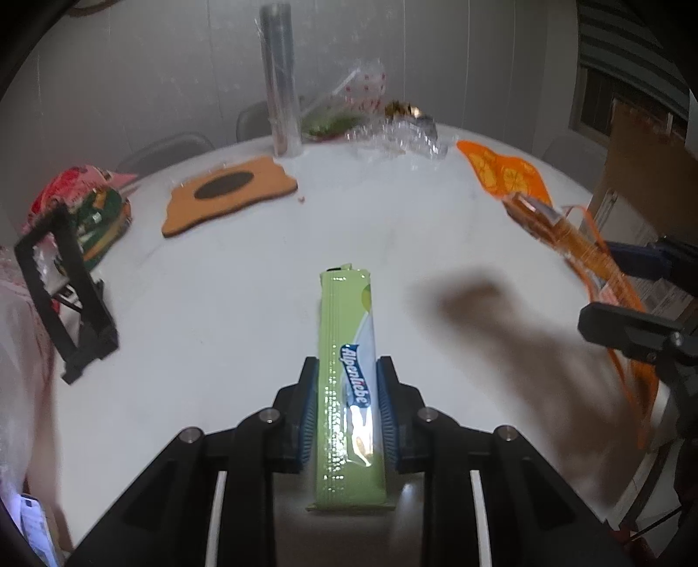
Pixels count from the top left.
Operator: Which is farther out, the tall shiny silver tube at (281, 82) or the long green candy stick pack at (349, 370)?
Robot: tall shiny silver tube
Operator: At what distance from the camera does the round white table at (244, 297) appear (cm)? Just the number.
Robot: 19.5
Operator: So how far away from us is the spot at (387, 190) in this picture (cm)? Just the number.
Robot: 30.9
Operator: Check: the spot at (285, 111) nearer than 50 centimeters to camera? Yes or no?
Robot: yes
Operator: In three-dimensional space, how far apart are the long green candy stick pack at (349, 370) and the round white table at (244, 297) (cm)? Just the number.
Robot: 11.7
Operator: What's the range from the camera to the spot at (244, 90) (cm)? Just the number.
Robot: 72.8
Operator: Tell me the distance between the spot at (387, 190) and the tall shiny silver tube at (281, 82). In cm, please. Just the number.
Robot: 26.6
